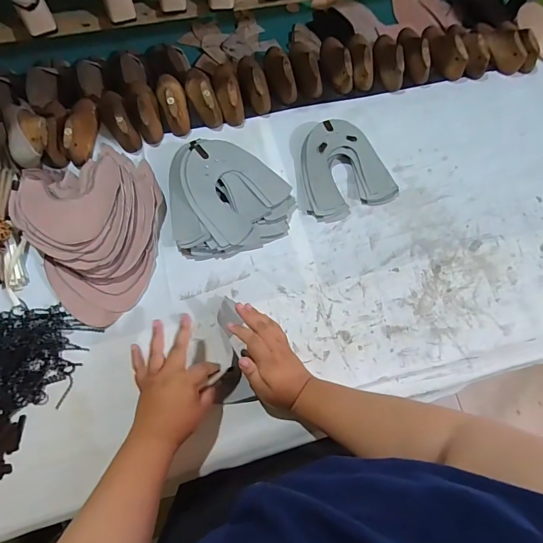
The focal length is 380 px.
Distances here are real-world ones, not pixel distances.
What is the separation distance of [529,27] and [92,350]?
1.046 m

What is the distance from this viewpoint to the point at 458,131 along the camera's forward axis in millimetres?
747

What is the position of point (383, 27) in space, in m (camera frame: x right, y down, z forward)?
(0.297, -0.647, 1.009)

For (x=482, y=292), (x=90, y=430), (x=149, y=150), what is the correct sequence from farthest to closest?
(x=149, y=150) > (x=482, y=292) > (x=90, y=430)

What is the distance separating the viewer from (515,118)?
29.68 inches

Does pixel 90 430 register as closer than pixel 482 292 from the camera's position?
Yes

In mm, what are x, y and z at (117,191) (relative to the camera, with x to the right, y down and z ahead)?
(-257, -134, 635)

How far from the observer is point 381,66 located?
77.1 cm

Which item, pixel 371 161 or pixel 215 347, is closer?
pixel 215 347

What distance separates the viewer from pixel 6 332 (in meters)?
0.585

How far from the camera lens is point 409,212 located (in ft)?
2.274

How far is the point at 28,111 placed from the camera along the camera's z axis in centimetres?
66.0

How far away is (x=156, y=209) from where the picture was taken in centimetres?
65.5

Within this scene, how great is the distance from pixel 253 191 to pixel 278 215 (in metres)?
0.060

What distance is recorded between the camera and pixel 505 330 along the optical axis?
63.1 centimetres

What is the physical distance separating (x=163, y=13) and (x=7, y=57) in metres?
0.515

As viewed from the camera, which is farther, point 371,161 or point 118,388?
point 371,161

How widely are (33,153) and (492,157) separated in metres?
0.818

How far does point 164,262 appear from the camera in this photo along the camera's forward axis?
25.34 inches

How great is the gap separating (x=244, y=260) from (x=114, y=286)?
0.711 ft

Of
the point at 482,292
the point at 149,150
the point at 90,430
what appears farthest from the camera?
the point at 149,150

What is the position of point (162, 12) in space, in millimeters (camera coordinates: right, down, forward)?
(-193, -461, 678)

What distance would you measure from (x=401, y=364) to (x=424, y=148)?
41.8 centimetres
